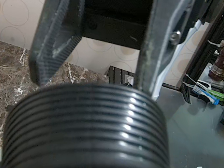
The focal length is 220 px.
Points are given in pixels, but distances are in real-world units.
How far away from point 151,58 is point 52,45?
40mm

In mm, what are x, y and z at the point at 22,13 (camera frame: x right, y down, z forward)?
(-339, -248, 763)

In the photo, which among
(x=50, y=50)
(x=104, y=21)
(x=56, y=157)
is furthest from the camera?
(x=104, y=21)

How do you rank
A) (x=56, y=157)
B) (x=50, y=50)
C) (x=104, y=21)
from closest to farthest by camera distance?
(x=56, y=157)
(x=50, y=50)
(x=104, y=21)

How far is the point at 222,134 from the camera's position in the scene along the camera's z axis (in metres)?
0.775

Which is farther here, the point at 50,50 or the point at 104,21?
the point at 104,21

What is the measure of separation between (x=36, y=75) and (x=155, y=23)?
0.052 meters

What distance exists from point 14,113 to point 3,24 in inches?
33.44

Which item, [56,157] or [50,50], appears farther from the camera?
[50,50]

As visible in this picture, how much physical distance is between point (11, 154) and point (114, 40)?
0.106m

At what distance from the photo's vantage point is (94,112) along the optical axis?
64 millimetres

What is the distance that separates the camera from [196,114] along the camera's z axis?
80.8 cm

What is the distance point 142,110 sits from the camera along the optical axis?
7.1 centimetres

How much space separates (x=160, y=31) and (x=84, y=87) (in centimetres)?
4.1

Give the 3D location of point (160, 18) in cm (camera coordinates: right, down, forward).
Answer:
(1.9, -2.6, 9.1)

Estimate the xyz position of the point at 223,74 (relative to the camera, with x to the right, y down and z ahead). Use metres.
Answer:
(0.478, -0.047, 1.041)

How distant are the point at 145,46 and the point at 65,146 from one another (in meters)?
0.047

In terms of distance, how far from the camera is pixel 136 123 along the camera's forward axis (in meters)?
0.068

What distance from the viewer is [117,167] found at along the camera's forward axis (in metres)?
0.061

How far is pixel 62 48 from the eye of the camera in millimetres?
109

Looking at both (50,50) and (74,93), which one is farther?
(50,50)

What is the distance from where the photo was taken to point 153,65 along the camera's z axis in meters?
0.083

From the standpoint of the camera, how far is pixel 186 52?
0.828m
